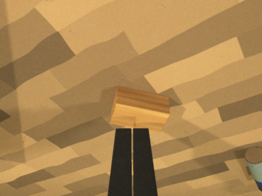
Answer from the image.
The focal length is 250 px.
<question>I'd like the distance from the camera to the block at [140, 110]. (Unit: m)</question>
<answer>approx. 0.143 m</answer>
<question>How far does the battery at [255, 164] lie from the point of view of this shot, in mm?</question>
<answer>approx. 179 mm</answer>
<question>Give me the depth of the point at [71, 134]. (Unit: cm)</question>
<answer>approx. 18.7 cm</answer>
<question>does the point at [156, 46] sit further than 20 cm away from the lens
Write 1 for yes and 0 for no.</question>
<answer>0</answer>
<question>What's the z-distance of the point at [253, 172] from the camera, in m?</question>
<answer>approx. 0.190 m</answer>
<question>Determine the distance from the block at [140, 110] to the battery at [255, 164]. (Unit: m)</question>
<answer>approx. 0.100 m</answer>
